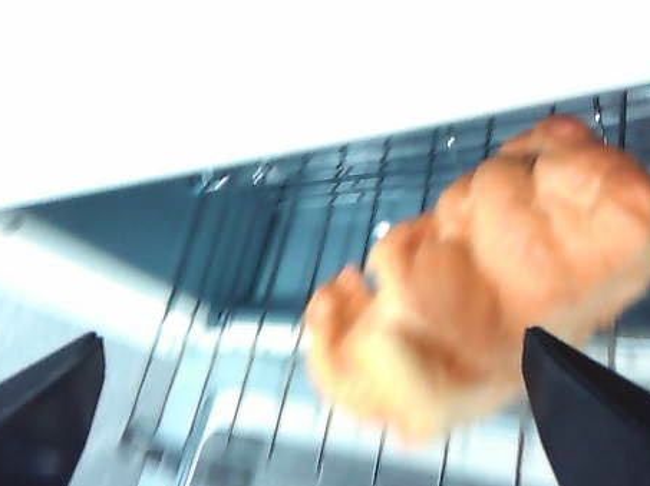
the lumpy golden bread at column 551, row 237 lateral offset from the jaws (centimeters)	right 5.8
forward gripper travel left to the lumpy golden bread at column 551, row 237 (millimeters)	42
